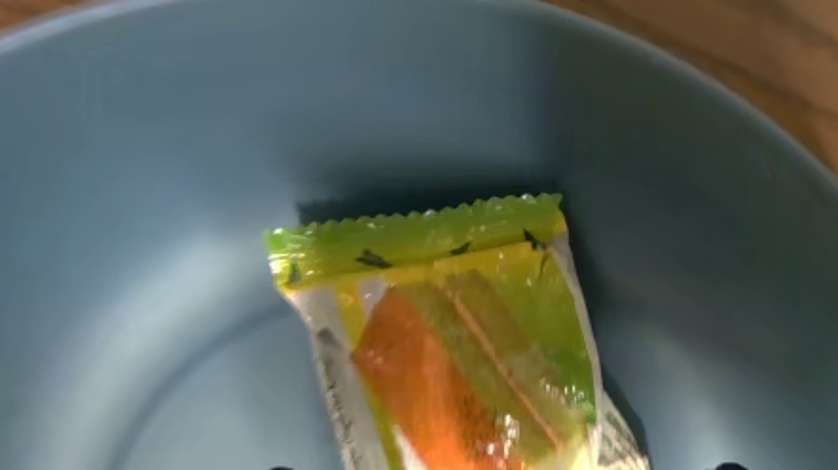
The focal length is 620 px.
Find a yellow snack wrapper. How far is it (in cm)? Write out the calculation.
Pixel: (497, 467)
Opposite edges: (344, 462), (599, 382)
Span in pixels = sqrt((599 - 344)^2 + (462 - 382)^2) = 267 px
Physical span ≈ 5.0 cm
Distance = focal length * physical span / span in pixels = 620 * 5.0 / 267 = 11.6 cm
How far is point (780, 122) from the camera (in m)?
0.148
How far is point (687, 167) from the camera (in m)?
0.104
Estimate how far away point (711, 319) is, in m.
0.124
